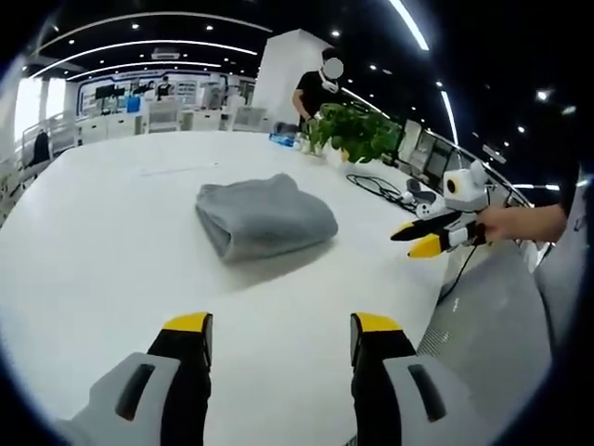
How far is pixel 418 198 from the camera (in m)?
0.696

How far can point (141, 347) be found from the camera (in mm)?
112

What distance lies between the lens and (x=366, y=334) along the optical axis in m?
0.084

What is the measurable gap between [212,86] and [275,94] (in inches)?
45.26

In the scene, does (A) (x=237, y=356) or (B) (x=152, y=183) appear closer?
(A) (x=237, y=356)

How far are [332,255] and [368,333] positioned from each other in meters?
0.214

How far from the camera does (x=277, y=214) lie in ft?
0.825

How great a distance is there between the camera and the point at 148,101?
1.889 meters

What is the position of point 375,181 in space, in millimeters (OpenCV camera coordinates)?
(383, -199, 805)

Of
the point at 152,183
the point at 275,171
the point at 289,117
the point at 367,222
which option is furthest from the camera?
the point at 289,117

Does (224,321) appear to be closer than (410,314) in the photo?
Yes

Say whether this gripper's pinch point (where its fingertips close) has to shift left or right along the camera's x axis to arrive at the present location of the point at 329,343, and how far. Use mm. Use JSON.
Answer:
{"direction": "right", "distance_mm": 43}

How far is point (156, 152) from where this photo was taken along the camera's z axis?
1.667ft

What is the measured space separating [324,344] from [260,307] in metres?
0.078

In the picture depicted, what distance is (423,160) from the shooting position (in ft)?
16.197

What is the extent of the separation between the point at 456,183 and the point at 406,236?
0.128m

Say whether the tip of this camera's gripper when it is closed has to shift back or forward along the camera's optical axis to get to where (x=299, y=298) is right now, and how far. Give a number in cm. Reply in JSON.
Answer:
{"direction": "forward", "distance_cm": 9.1}

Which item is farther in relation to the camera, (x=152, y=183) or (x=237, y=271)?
(x=152, y=183)

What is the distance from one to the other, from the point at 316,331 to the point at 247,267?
0.370ft

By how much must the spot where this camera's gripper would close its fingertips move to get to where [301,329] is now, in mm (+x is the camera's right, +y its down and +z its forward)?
(15, 55, 58)

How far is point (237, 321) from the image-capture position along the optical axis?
17.2 cm

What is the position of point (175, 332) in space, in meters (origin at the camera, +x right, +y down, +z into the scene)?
(-0.055, 0.051, 0.073)

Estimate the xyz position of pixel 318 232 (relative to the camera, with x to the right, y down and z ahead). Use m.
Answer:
(0.043, 0.009, 0.286)

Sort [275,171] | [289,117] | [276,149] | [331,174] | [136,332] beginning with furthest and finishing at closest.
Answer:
1. [289,117]
2. [276,149]
3. [331,174]
4. [275,171]
5. [136,332]

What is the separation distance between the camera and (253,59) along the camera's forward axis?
418.2cm

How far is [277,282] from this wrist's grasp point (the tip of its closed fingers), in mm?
107

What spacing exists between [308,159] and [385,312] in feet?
2.316
